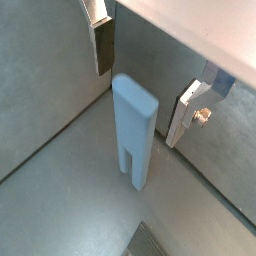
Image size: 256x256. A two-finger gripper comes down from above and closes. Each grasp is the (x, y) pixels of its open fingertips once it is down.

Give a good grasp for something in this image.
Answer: [[108, 95], [161, 146]]

